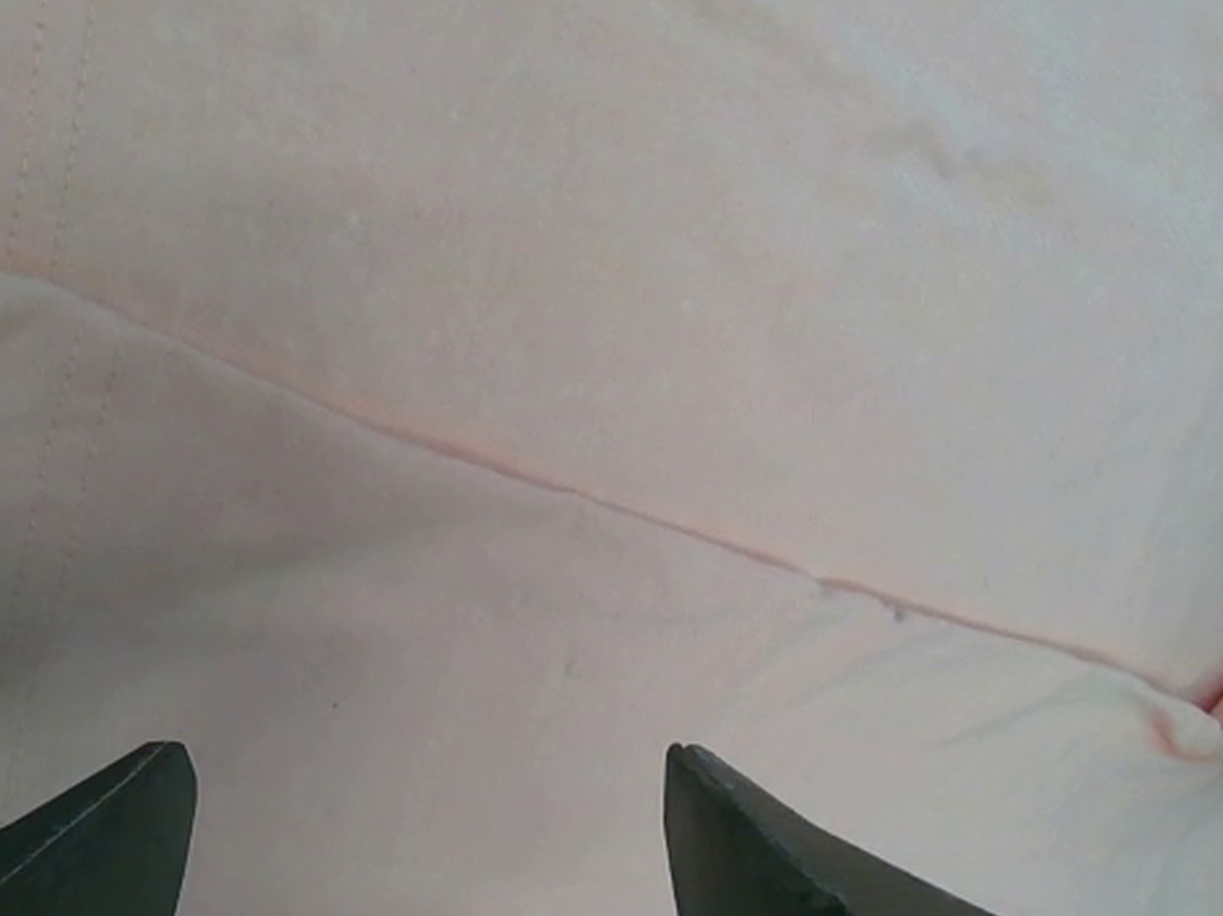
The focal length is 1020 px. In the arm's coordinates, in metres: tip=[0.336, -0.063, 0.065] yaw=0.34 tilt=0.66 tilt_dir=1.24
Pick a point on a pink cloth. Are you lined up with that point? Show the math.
Pink cloth: at (425, 664)
Going straight down, the gripper lands at: (306, 630)
Offset right in the image ≈ 0.025 m
Offset up in the image ≈ -0.012 m
Image right, in the arm's axes = (cos(yaw), sin(yaw)) = (cos(0.34), sin(0.34)) = (0.943, 0.333)
Image up, in the arm's axes = (-sin(yaw), cos(yaw)) = (-0.333, 0.943)
Move = offset right · image right + offset up · image up = 0.025 · (0.943, 0.333) + (-0.012) · (-0.333, 0.943) = (0.028, -0.003) m
New position = tip + move = (0.336, -0.063) + (0.028, -0.003) = (0.364, -0.066) m
Distance to move = √(0.028² + (-0.003)²) = 0.028 m
Lined up (within 0.02 m)? 0.028 ≥ 0.02, so no
